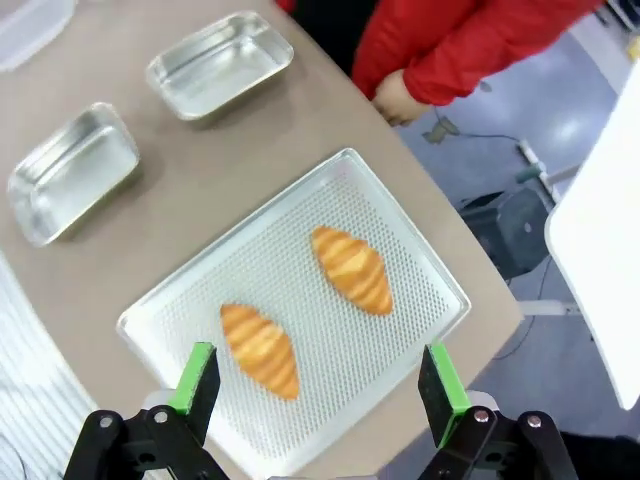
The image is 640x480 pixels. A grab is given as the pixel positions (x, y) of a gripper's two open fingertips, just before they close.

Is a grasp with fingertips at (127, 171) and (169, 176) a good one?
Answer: No

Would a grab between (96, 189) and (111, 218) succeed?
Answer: Yes

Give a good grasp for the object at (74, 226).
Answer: [[93, 190], [102, 228]]

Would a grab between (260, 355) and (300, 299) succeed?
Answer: No

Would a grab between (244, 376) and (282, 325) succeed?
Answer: Yes

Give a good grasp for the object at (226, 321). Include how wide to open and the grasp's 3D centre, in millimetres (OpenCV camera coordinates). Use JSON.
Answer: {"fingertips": [[238, 375], [285, 323]], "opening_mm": 90, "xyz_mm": [-74, 128, 439]}

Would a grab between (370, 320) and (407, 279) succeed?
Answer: No

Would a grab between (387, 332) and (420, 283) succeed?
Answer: No

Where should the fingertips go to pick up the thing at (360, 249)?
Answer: [[323, 285], [388, 275]]

